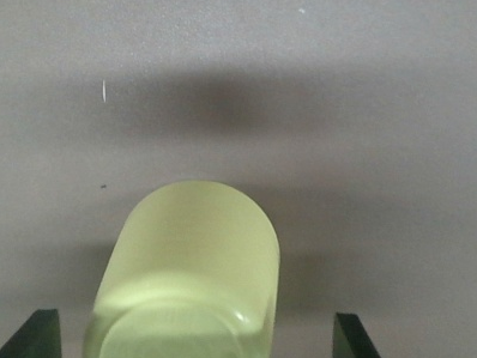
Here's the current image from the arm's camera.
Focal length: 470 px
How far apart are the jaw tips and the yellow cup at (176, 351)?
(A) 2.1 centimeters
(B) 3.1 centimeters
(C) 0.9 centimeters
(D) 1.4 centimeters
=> B
